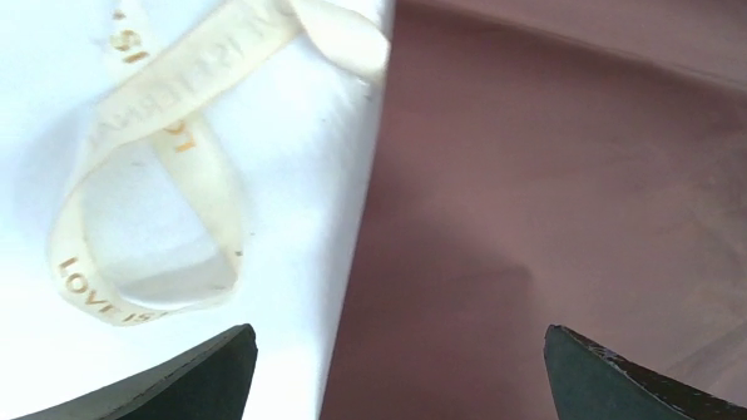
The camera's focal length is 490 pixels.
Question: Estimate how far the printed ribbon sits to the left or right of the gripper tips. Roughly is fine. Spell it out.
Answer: left four inches

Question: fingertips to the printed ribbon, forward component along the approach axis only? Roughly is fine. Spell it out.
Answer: four inches

